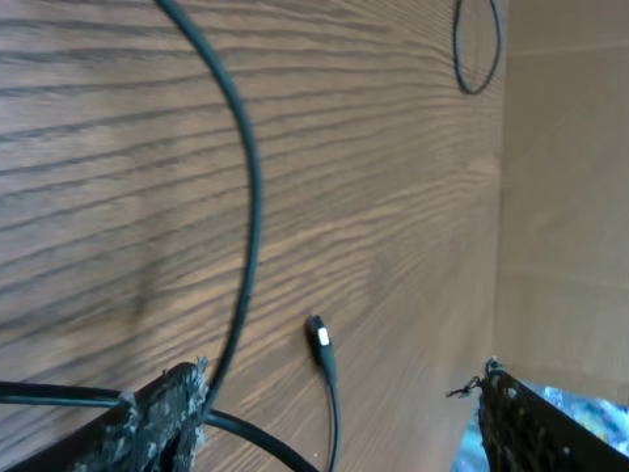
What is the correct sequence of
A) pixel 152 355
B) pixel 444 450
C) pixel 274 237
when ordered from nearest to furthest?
pixel 152 355 → pixel 274 237 → pixel 444 450

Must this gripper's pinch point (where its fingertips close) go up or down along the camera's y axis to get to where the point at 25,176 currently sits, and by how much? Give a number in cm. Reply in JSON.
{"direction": "up", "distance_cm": 5.0}

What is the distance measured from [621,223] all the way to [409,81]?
0.54 m

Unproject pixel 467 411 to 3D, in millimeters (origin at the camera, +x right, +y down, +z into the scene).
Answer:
(241, 276, 652)

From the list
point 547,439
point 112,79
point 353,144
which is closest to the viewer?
point 547,439

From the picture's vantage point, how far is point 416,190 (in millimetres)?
370

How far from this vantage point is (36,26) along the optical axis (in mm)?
118

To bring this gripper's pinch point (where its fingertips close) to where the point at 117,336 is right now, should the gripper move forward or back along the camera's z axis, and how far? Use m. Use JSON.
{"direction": "forward", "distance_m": 0.051}

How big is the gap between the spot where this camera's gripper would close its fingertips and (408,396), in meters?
0.34

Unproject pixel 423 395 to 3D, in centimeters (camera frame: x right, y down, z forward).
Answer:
(11.8, 17.1, 44.9)

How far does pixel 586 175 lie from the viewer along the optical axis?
26.21 inches

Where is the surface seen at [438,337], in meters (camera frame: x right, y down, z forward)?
(0.141, 0.115, 0.475)

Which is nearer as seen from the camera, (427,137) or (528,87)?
(427,137)

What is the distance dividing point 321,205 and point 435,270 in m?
0.24

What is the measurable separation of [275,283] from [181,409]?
0.13 m

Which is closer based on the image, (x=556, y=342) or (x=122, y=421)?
(x=122, y=421)

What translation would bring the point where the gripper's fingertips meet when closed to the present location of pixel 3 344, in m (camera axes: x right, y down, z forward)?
(-0.089, -0.005, 0.023)

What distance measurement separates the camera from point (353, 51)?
25.9 cm

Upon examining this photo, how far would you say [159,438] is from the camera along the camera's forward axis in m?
0.08

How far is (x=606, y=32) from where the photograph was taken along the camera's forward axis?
61.1 cm

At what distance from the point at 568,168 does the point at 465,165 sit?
0.29m

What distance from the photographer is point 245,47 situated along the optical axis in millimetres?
183

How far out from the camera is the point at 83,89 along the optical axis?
0.426ft

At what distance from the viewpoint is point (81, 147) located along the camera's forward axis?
0.13 m

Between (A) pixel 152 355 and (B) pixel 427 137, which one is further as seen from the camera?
(B) pixel 427 137

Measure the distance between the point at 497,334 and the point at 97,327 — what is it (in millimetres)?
810

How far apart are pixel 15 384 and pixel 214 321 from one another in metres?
0.07
